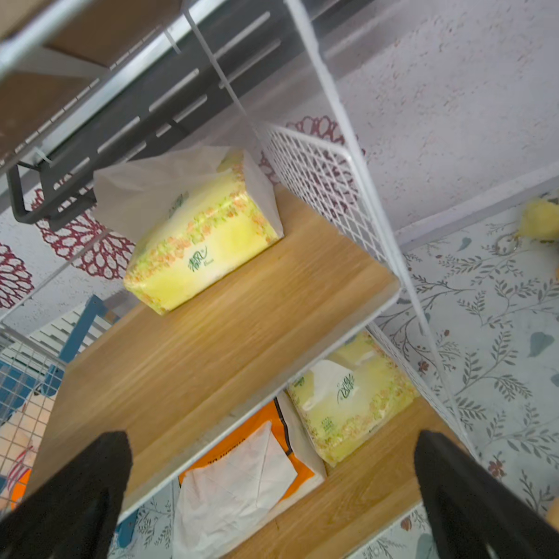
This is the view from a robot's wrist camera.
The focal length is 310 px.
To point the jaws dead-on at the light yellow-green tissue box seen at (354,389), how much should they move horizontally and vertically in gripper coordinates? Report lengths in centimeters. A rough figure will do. right 9 cm / down 17 cm
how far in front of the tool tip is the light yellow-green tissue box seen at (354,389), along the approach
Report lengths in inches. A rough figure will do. about 7 in
